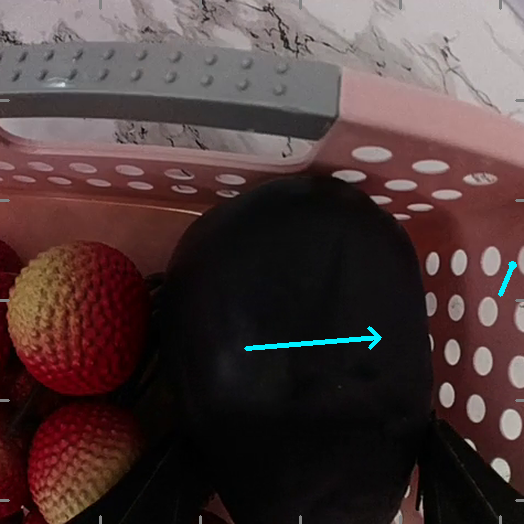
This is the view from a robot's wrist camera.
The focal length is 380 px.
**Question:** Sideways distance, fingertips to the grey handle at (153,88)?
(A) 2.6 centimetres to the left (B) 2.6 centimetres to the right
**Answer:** A

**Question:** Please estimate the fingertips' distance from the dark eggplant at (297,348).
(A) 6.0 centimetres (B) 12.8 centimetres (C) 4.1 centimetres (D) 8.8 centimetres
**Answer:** C

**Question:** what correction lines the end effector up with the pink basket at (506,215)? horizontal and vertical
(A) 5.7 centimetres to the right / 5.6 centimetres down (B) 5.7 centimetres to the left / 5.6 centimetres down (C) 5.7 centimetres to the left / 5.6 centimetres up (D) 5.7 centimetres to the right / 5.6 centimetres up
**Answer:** D

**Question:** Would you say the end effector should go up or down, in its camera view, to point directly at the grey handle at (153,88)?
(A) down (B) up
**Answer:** B

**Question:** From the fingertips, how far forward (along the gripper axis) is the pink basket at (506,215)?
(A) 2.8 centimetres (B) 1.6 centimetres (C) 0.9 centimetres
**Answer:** A

